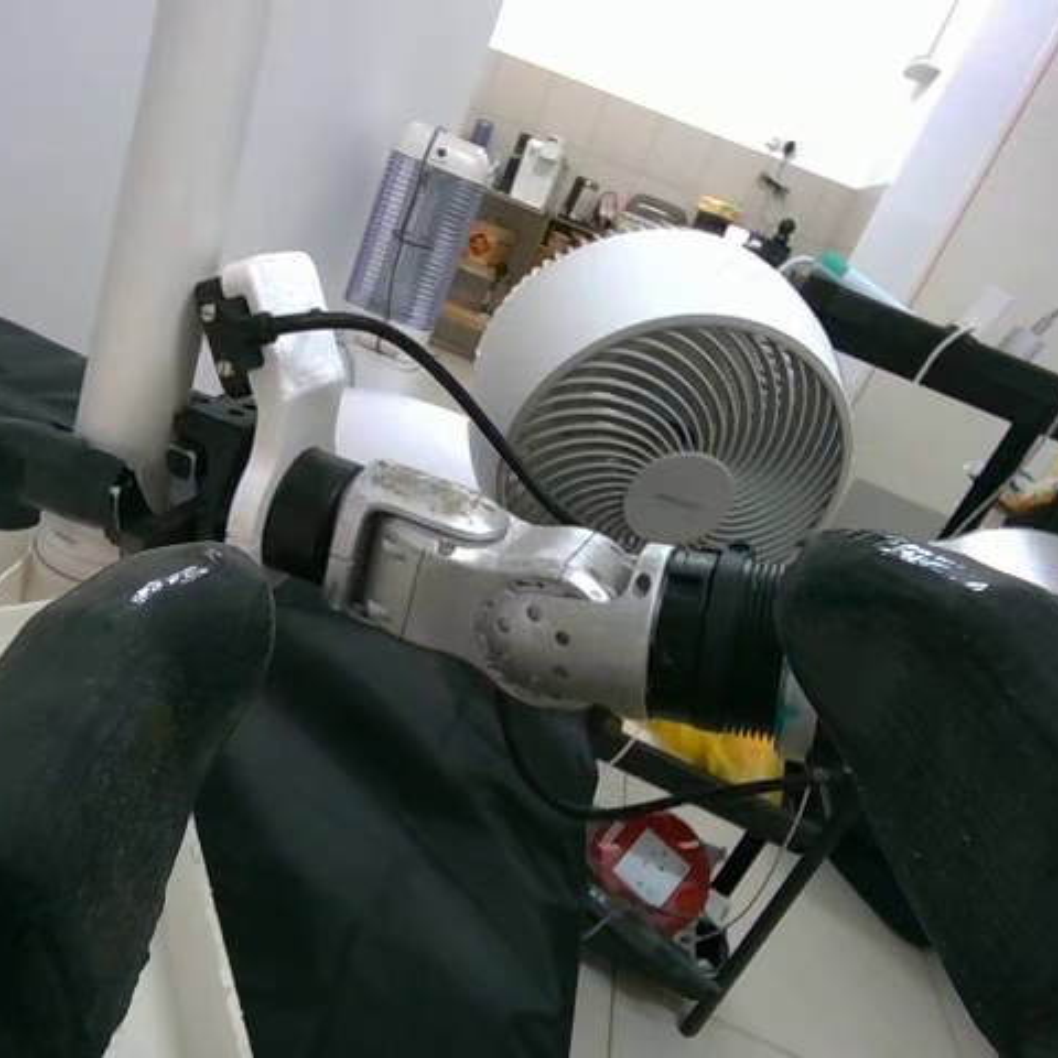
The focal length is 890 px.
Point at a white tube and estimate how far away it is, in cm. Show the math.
Pixel: (206, 42)
Endpoints: (114, 235), (216, 255)
Apparent span = √((216 - 114)² + (255 - 235)²) = 104 px
True span ≈ 3.4 cm
Depth = focal length × true span / apparent span = 890 × 3.4 / 104 = 29.1 cm
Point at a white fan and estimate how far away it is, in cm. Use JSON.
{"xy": [662, 375], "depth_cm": 52.9}
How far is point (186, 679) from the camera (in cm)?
7.9
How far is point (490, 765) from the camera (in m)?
0.385
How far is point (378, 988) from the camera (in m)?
0.285
